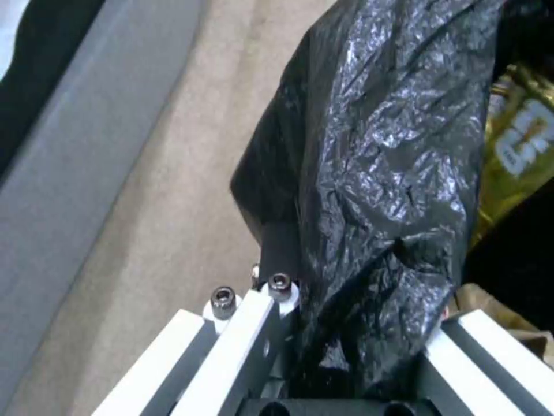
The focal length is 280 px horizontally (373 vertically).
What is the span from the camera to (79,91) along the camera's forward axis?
39.2 cm

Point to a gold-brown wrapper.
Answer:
(513,151)

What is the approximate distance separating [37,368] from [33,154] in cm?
24.9

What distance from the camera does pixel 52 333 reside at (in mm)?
439

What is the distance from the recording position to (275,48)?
0.66m

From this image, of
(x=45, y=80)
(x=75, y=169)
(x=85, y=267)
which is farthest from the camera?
(x=85, y=267)

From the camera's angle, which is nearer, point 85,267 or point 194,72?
point 85,267

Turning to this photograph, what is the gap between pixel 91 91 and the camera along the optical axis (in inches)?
16.22

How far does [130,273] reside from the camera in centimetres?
47.0

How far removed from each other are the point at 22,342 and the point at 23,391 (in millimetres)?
58

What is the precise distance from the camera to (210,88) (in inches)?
24.44

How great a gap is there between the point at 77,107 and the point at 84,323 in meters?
0.25

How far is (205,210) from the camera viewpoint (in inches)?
19.94

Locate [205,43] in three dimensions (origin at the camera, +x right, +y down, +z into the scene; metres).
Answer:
(-0.178, -0.301, 0.678)

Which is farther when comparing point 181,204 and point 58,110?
point 181,204

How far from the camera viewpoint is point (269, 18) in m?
0.70

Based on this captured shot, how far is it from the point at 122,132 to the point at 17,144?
0.572 ft

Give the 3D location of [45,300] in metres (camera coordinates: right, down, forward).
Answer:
(-0.350, 0.102, 0.420)
